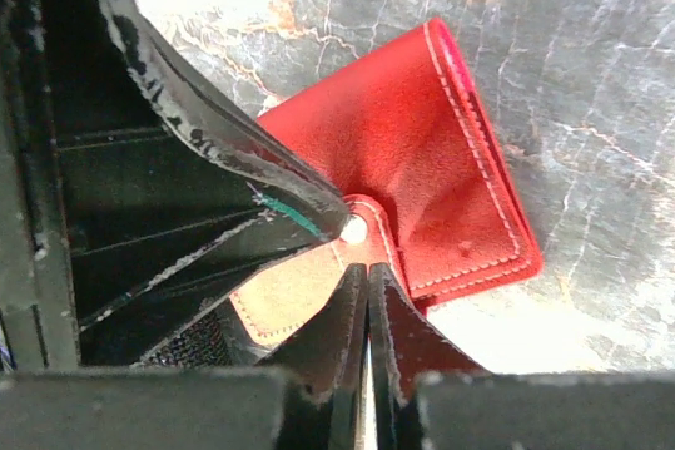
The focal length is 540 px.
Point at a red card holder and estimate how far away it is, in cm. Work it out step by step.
Location: (386, 125)
Edge pixels: (348, 66), (472, 293)
Apparent span = √((472 - 348)² + (293 - 66)²) = 259 px
True span ≈ 7.5 cm
Depth = focal length × true span / apparent span = 540 × 7.5 / 259 = 15.6 cm
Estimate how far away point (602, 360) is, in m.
0.162
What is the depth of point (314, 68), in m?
0.178
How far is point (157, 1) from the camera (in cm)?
19.8
